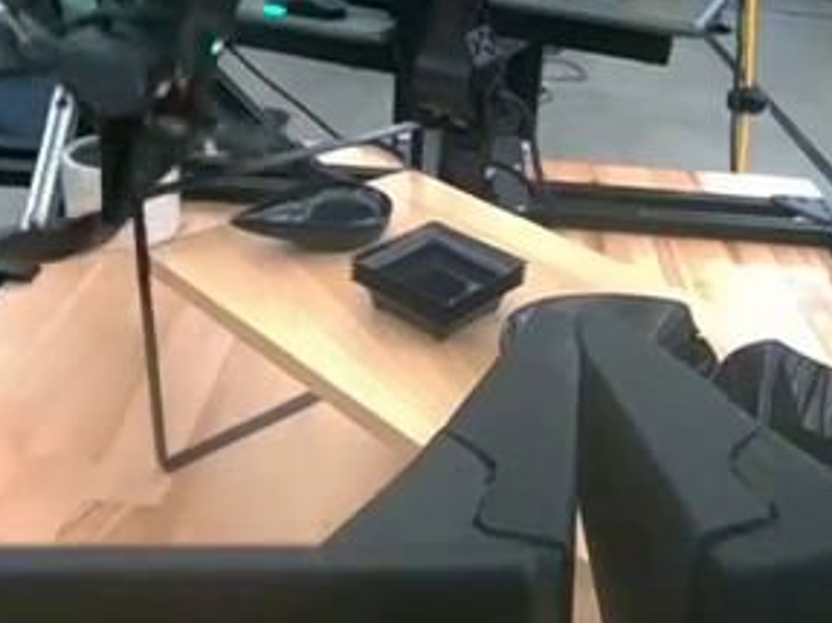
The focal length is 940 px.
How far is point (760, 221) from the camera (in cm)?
94.6
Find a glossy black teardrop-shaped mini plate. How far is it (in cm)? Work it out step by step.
Pixel: (326, 215)
Opposite edges: (236, 217), (387, 217)
Size in pixels = 387 - 236 = 151 px
Actual size: about 8.1 cm
Depth = focal length * actual size / size in pixels = 940 * 8.1 / 151 = 50.4 cm
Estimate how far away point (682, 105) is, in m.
3.775
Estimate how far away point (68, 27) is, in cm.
53.5
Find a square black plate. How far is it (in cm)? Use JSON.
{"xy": [433, 273], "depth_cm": 46.1}
